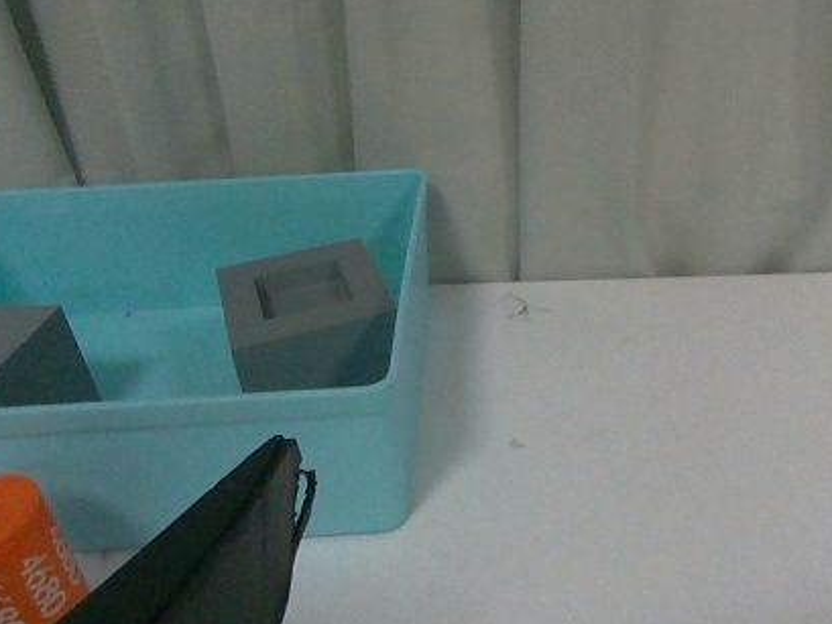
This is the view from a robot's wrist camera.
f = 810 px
[request] How far are the fingers' ends from the cylinder?
1: 0.196 m
2: 0.326 m
[reply] 2
